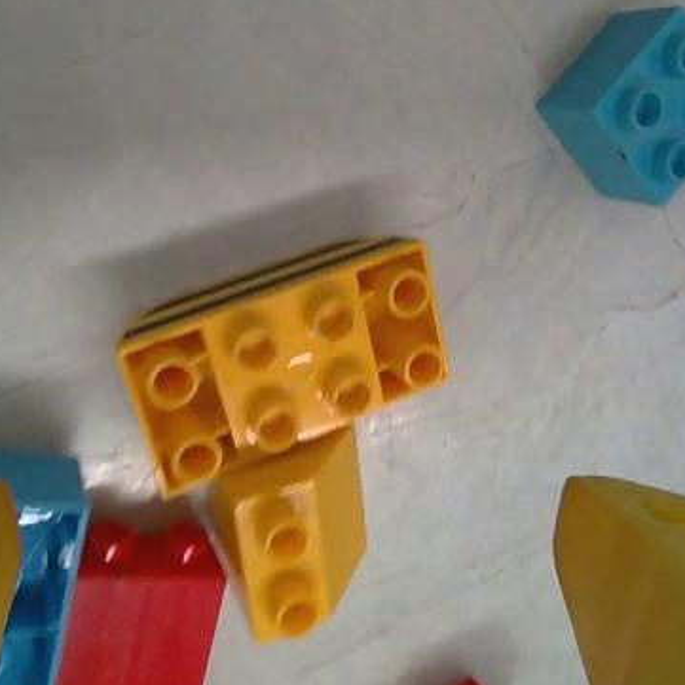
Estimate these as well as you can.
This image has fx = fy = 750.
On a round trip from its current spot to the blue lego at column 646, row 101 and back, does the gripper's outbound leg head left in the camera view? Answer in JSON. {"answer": "no"}
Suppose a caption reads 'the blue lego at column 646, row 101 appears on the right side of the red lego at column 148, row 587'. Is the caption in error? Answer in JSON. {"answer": "no"}
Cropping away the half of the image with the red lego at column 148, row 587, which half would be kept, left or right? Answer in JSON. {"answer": "right"}
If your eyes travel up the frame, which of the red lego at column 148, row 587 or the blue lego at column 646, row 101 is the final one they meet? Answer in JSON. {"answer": "the blue lego"}
